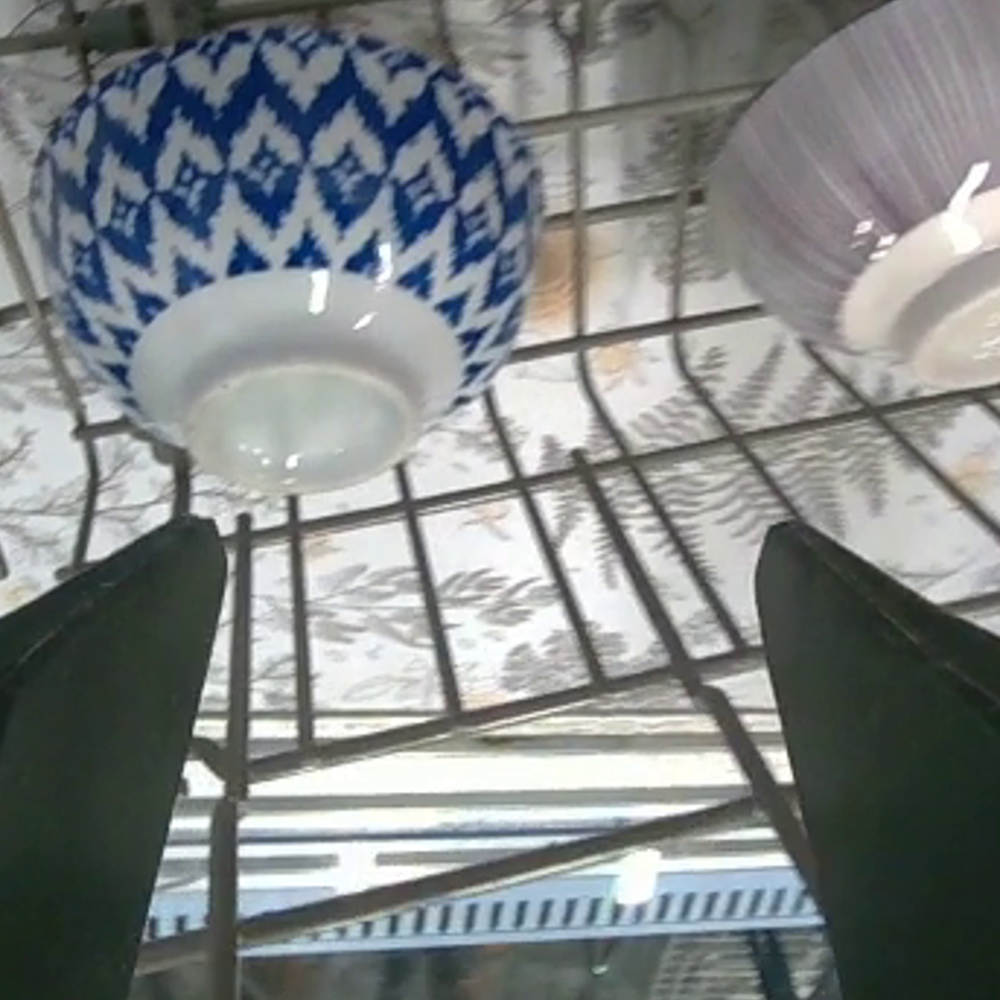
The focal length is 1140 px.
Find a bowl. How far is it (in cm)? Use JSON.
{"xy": [284, 217], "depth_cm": 21.1}
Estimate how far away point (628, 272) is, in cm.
36.2
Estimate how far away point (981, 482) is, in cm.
42.8
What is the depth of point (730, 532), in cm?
41.7
